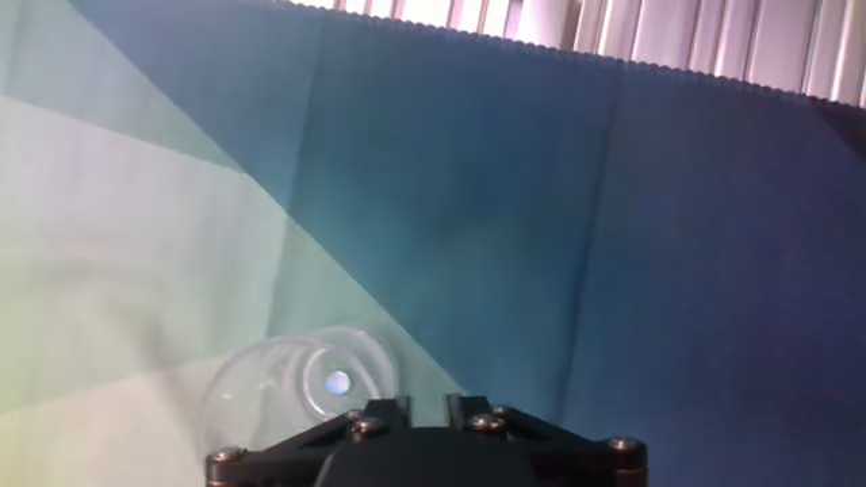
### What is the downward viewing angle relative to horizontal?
87°.

